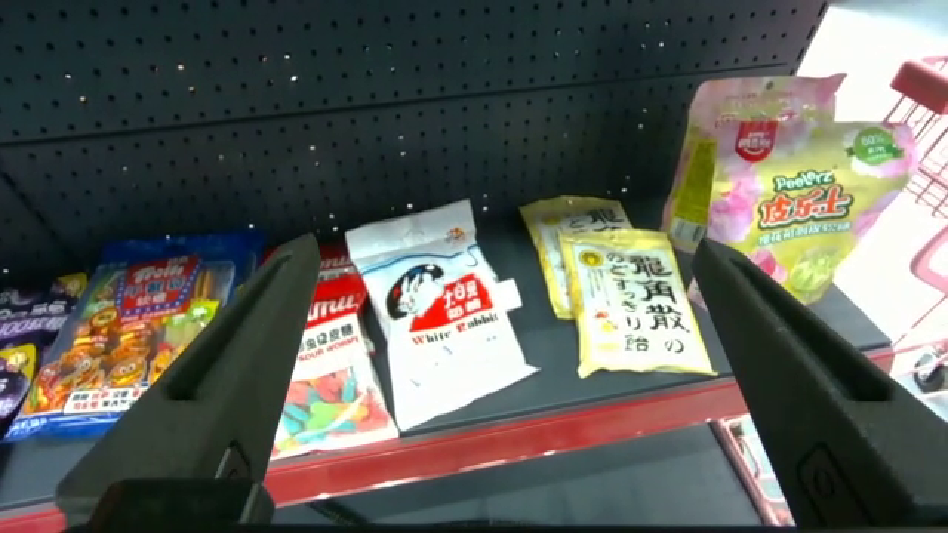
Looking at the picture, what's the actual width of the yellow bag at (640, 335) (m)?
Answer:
0.125 m.
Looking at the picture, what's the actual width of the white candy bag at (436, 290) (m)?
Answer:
0.125 m.
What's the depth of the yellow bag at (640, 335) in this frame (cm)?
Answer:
48.5 cm.
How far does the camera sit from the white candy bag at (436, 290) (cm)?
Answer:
49.8 cm.
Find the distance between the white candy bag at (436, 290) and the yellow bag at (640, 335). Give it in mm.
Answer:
210 mm.
